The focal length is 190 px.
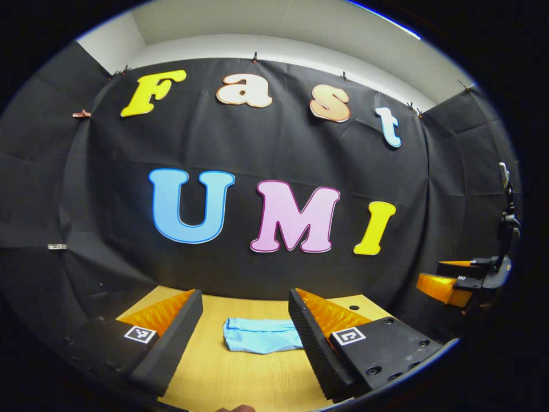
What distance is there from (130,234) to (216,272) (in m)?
0.398

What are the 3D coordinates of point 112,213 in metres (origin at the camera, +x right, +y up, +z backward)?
(-0.637, -0.031, -0.507)

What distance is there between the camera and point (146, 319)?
2.68 inches

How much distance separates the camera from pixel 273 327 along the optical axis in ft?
1.715

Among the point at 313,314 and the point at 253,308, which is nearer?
the point at 313,314

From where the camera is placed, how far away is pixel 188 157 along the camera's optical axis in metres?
0.564

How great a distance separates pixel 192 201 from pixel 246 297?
1.755 feet

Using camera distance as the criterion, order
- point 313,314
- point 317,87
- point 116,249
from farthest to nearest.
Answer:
point 317,87, point 116,249, point 313,314

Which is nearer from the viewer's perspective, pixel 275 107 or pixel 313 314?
pixel 313 314

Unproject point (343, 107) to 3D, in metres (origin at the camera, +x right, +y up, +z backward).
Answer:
(0.367, 0.548, -0.732)

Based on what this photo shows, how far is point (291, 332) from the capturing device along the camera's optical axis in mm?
497

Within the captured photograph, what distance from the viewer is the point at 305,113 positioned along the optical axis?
684 millimetres

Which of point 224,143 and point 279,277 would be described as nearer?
point 224,143

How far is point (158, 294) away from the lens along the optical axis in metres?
0.590

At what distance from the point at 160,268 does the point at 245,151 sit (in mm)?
645

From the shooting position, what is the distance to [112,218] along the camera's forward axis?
0.510 m

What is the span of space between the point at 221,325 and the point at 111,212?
2.161 feet

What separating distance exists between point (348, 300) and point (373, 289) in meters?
0.179

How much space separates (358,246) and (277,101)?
2.651ft

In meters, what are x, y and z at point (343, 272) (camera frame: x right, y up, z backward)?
(0.343, -0.355, -0.770)

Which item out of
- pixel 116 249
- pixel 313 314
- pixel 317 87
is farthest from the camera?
pixel 317 87

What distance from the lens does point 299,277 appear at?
73.1cm

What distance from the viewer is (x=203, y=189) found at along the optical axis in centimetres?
58.8
